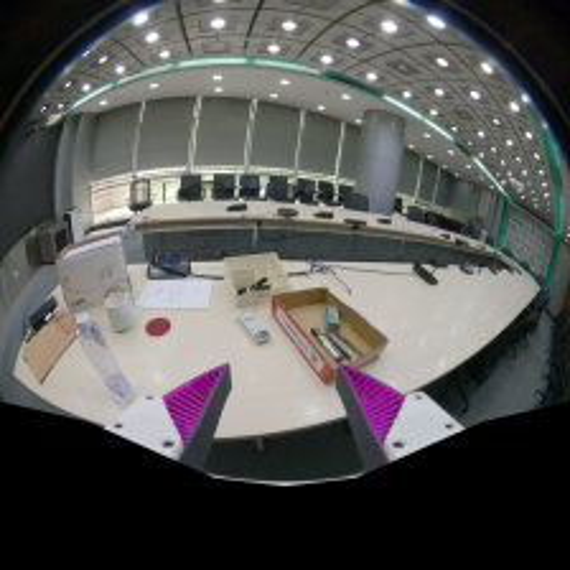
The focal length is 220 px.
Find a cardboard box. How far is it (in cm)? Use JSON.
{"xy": [240, 271], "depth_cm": 82.7}
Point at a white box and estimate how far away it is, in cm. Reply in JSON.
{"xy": [105, 263], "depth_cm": 59.2}
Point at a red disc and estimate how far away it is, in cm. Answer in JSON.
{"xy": [156, 326], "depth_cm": 61.8}
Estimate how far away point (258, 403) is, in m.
0.460
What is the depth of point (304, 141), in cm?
497.6
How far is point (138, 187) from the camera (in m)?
3.739
